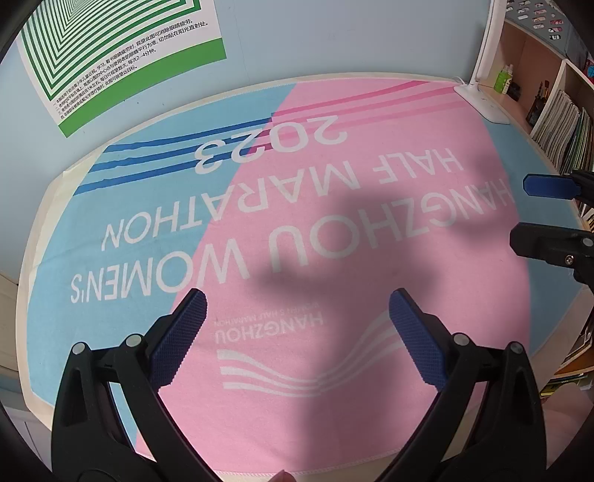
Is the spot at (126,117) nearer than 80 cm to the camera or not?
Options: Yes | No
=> Yes
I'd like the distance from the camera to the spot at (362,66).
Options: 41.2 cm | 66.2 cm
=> 41.2 cm
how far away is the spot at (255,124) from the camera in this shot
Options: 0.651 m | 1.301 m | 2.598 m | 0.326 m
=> 0.326 m
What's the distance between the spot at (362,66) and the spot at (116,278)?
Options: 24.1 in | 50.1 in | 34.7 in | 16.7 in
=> 24.1 in
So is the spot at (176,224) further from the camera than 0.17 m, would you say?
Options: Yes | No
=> Yes
